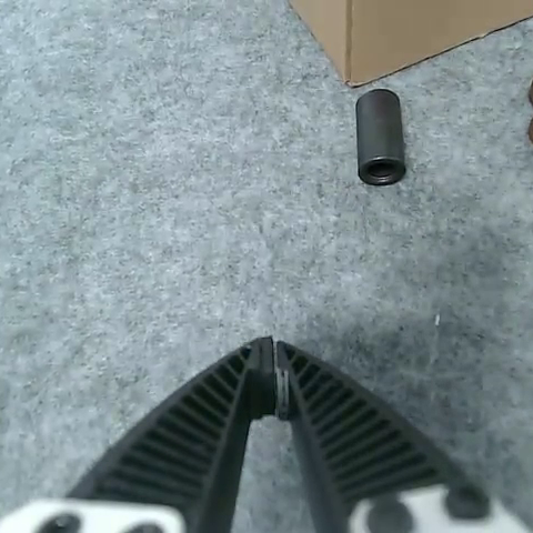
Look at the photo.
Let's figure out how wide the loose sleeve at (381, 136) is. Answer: About 0.7 in.
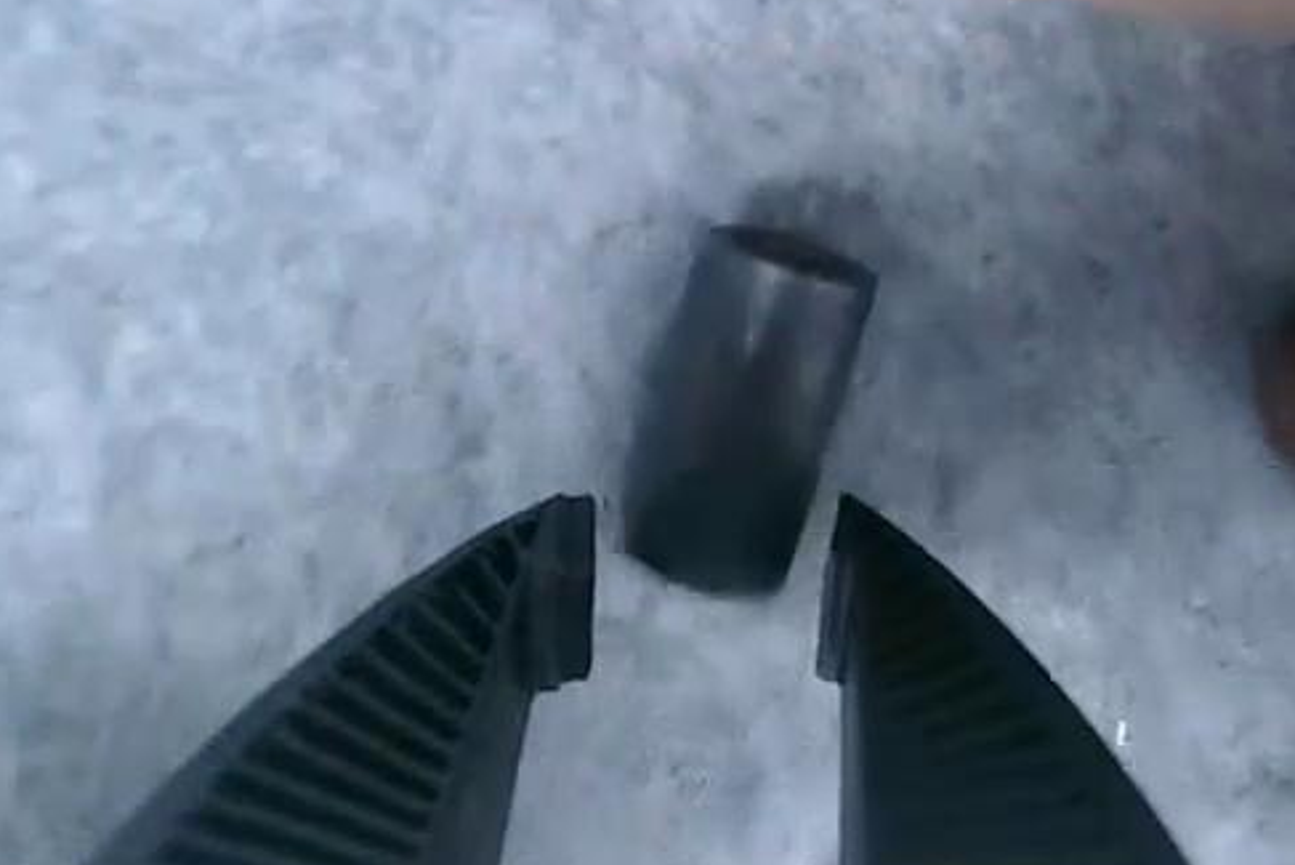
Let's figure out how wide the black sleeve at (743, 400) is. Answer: About 0.8 in.
